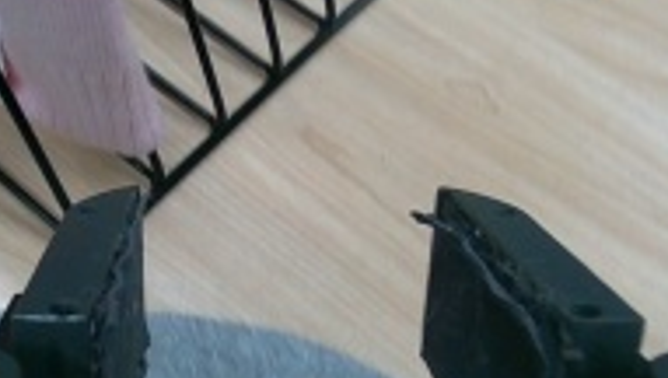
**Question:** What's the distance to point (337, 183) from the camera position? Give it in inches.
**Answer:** About 10.2 inches from the camera.

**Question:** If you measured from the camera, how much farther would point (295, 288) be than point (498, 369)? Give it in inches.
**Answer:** By about 5.8 inches.

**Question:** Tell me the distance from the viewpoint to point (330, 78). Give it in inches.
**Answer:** That's 11.0 inches.

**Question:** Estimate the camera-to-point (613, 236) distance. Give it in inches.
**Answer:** I'd say 10.9 inches.

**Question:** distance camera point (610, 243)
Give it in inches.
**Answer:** It's roughly 10.8 inches from the lens.

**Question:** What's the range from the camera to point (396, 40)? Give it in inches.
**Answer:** Point (396, 40) sits about 11.6 inches away.

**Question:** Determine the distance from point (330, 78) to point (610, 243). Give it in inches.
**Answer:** Approximately 4.4 inches.

